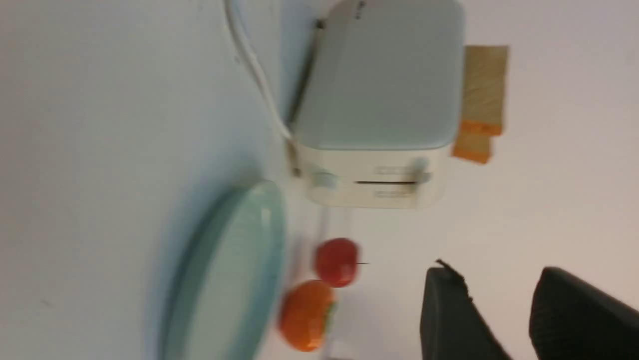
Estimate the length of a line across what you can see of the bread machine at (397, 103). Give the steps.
Physical size ≈ 15.2 cm
Endpoints: (301, 100), (461, 105)
Size in pixels = √((461 - 301)² + (105 - 100)²) = 160 px
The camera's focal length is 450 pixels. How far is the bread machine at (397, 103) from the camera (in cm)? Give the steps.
Distance from the camera = focal length × physical size / size in pixels = 450 × 15.2 / 160 = 42.8 cm
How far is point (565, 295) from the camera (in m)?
0.104
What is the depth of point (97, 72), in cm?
17.2
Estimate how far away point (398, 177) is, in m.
0.424
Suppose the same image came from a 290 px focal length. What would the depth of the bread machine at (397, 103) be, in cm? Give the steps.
Distance from the camera = focal length × physical size / size in pixels = 290 × 15.2 / 160 = 27.6 cm
